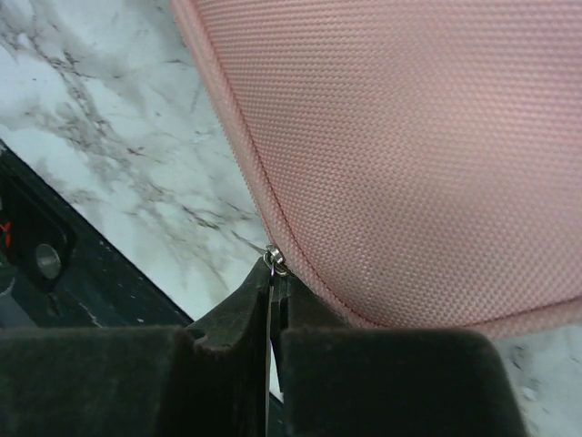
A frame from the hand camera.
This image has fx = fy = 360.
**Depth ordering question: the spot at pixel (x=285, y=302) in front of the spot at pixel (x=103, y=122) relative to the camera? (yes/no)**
yes

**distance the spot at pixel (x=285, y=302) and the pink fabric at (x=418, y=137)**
roughly 65 mm

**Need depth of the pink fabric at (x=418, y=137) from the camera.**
It's roughly 111 mm from the lens.

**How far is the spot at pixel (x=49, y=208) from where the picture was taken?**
About 292 mm.

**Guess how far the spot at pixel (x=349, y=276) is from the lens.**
I'd say 121 mm.

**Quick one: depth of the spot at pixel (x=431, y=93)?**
The spot at pixel (x=431, y=93) sits about 112 mm away.

